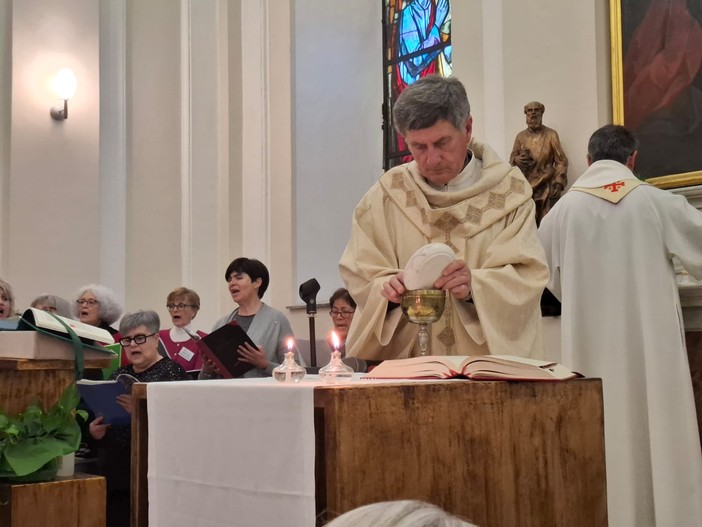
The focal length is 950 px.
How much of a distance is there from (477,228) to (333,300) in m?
3.47

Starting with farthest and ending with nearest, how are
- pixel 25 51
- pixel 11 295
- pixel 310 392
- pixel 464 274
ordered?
1. pixel 25 51
2. pixel 11 295
3. pixel 464 274
4. pixel 310 392

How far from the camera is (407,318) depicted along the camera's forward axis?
273cm

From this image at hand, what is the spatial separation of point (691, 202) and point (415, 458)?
3.89 meters

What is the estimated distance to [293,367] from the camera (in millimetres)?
2465

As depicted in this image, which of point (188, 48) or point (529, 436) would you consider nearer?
point (529, 436)

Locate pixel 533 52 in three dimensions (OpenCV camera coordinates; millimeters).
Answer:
(1250, -1445, 6492)

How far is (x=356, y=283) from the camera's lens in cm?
310

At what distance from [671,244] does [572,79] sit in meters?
1.93

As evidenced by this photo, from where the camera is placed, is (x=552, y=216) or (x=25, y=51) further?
(x=25, y=51)

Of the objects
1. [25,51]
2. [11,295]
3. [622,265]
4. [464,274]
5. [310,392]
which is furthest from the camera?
[25,51]

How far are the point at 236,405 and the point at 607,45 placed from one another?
457 cm

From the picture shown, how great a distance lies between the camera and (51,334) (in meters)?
3.08

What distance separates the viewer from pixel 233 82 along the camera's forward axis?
971cm

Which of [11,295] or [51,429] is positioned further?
[11,295]

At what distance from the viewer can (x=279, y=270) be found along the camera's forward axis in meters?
9.11

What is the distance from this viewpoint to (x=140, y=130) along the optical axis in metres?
9.50

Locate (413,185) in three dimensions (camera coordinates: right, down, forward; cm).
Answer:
(21, -26, 321)

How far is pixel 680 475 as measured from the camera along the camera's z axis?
4512 mm

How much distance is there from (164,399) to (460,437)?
848mm

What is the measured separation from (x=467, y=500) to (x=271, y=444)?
47 cm

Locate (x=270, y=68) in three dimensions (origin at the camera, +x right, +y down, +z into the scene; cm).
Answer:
(-80, -193, 939)

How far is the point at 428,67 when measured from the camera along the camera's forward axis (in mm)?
8930
